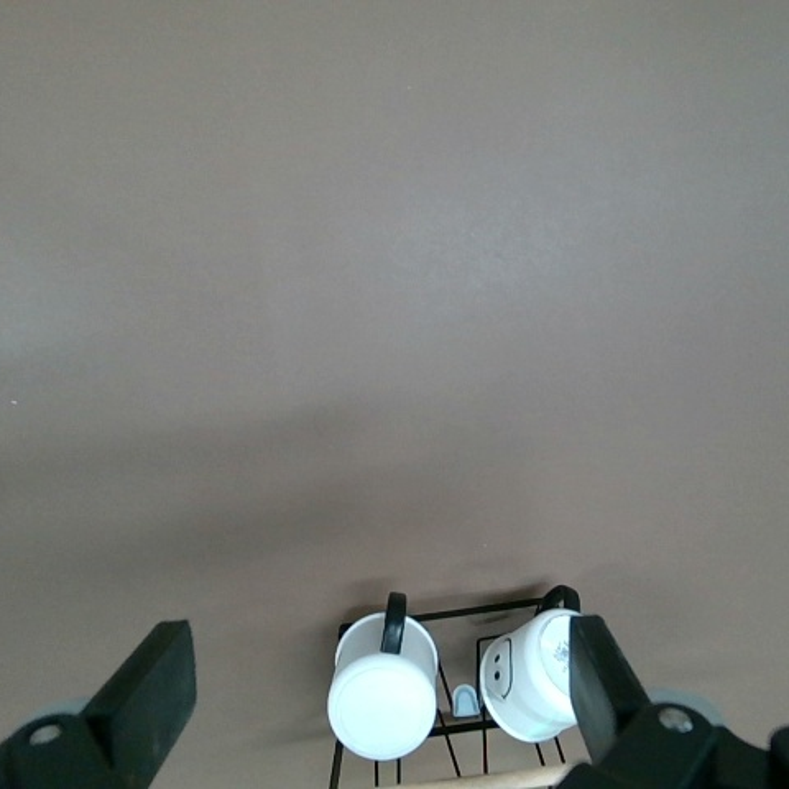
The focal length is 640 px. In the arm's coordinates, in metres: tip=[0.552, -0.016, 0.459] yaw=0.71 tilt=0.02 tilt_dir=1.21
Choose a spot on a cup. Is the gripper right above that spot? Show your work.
Cup: pixel (382, 691)
Spot straight below the gripper: (401, 408)
Offset right in the image ~ -0.017 m
Offset up in the image ~ -0.207 m
Image right, in the arm's axes = (cos(yaw), sin(yaw)) = (cos(0.71), sin(0.71)) = (0.758, 0.652)
Image up, in the arm's axes = (-sin(yaw), cos(yaw)) = (-0.652, 0.758)
Move = offset right * image right + offset up * image up = -0.017 * (0.758, 0.652) + (-0.207) * (-0.652, 0.758) = (0.122, -0.168) m
New position = tip + move = (0.552, -0.016) + (0.122, -0.168) = (0.674, -0.184) m
Distance to move = sqrt(0.122**2 + (-0.168)**2) = 0.208 m
Lined up (within 0.02 m)? 0.208 >= 0.02, so no
